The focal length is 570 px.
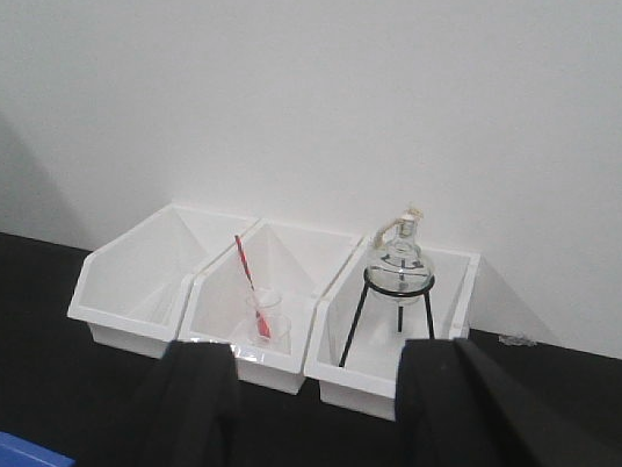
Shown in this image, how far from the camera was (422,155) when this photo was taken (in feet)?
2.356

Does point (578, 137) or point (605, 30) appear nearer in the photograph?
point (605, 30)

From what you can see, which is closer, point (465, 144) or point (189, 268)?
point (465, 144)

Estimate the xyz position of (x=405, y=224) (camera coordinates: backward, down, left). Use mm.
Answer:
(-634, -9, -105)

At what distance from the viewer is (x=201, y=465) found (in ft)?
0.261

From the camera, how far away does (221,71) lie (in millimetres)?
772

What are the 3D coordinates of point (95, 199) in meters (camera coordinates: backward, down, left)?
(-0.955, -0.056, 0.353)

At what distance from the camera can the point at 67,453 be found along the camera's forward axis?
60.0 cm

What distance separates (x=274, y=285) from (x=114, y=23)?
43.0cm

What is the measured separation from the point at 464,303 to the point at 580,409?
18.1 centimetres

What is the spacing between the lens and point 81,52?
84.3 cm

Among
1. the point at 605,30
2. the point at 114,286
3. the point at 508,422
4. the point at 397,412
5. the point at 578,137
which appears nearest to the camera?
the point at 508,422

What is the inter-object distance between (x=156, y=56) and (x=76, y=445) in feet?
1.651

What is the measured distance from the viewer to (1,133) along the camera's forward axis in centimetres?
96.9

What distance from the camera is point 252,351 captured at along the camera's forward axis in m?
0.643

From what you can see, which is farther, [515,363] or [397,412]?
[515,363]

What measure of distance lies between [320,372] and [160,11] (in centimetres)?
51.4

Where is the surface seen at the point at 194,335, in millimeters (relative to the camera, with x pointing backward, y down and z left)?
(-673, 119, 135)

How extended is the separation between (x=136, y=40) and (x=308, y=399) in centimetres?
53.3

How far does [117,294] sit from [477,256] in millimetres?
481

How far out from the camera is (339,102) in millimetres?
729

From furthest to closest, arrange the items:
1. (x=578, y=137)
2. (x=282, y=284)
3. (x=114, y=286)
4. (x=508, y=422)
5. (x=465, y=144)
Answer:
(x=282, y=284), (x=114, y=286), (x=465, y=144), (x=578, y=137), (x=508, y=422)

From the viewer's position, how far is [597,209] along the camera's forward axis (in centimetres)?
66.9
